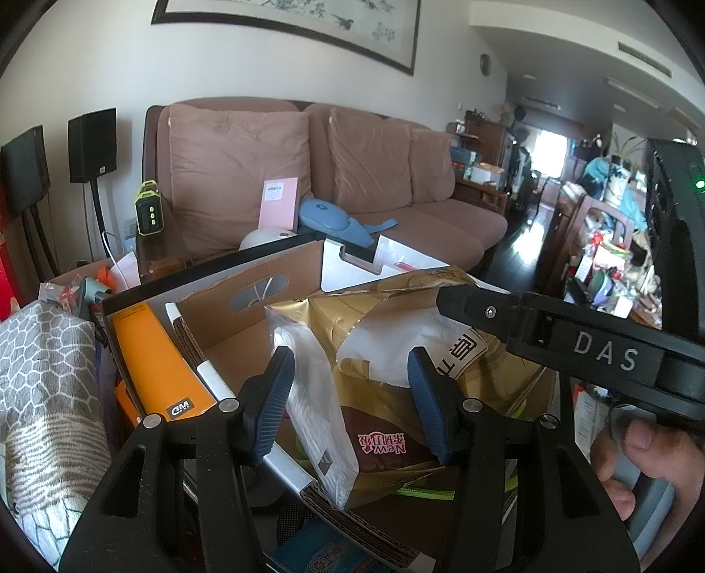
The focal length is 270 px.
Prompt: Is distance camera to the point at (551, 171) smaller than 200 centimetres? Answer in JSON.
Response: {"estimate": false}

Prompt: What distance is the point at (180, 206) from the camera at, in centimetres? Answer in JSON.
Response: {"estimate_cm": 65.8}

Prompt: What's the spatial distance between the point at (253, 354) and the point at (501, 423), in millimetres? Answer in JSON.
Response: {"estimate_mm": 205}

